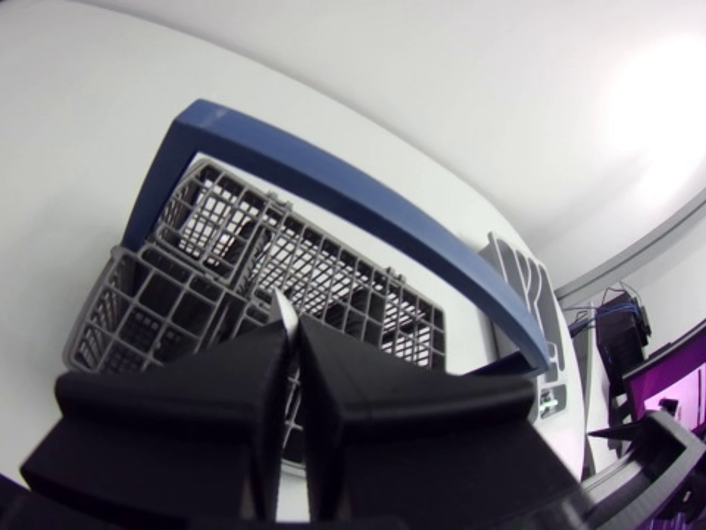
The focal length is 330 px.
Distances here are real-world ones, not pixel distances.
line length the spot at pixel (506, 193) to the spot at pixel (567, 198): 23.5 cm
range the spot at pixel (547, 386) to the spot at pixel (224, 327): 61.4 cm
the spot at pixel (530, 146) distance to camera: 69.5 cm
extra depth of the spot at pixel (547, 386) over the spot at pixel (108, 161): 27.7 cm
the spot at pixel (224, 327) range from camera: 15.8 cm
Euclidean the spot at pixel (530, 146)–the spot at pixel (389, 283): 67.9 cm
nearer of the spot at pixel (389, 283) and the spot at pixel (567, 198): the spot at pixel (389, 283)
